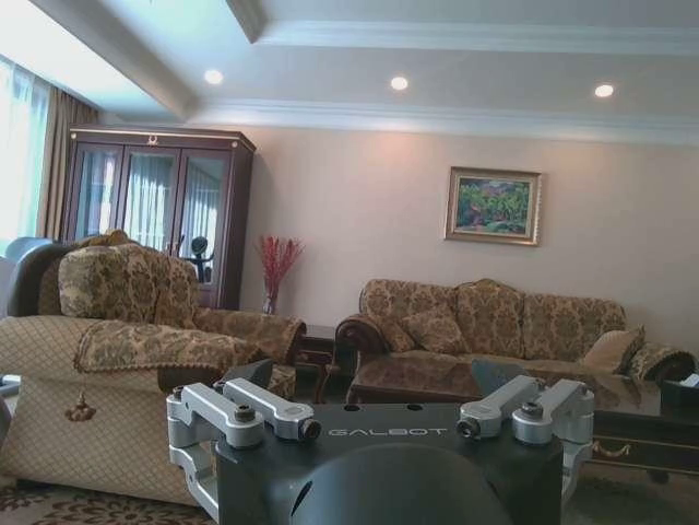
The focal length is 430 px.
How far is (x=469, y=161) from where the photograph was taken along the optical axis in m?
3.730

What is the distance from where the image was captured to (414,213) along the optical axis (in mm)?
3752

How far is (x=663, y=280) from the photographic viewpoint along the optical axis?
351.5cm

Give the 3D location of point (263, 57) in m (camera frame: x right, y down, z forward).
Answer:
(-0.646, -1.543, 3.123)

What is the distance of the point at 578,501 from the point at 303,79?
3.274 metres

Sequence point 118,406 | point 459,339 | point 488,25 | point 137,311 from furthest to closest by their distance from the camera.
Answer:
point 459,339, point 488,25, point 137,311, point 118,406

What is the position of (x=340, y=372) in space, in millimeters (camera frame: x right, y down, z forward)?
(-81, 706, 2937)

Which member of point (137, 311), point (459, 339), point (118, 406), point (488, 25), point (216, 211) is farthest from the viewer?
point (216, 211)

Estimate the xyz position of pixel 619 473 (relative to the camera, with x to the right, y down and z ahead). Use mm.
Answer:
(1376, 1049, 2196)

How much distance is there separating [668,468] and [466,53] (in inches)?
100.05

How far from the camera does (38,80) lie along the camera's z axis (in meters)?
3.530

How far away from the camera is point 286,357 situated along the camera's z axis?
2.243m

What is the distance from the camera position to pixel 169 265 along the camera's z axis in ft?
7.193

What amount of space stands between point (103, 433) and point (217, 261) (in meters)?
2.037

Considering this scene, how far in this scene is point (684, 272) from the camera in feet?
11.490

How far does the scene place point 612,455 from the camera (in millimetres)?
1588

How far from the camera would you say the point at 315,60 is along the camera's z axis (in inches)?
122.41

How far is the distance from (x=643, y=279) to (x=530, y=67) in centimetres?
198.1

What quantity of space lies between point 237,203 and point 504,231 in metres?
2.277

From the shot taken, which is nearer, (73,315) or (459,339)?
(73,315)

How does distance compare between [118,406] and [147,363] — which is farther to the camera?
[118,406]

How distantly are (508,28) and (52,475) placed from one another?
331.2cm

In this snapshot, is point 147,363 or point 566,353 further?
point 566,353
